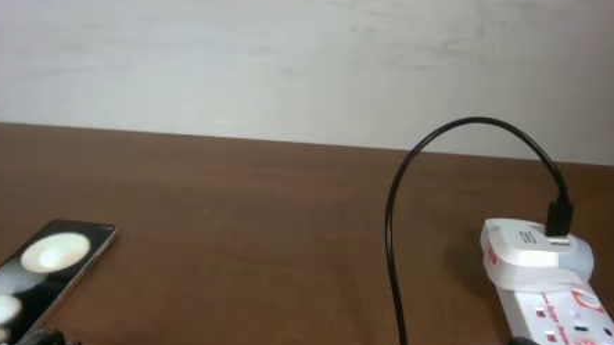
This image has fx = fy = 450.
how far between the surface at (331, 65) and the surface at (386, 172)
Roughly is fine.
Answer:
6 in
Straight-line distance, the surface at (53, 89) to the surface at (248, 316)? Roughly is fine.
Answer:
20 in
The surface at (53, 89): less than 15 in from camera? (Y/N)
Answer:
N
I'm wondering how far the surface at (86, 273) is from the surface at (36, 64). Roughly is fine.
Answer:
16 in
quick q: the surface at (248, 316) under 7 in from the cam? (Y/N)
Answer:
N
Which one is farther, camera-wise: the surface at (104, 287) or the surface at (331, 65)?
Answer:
the surface at (331, 65)
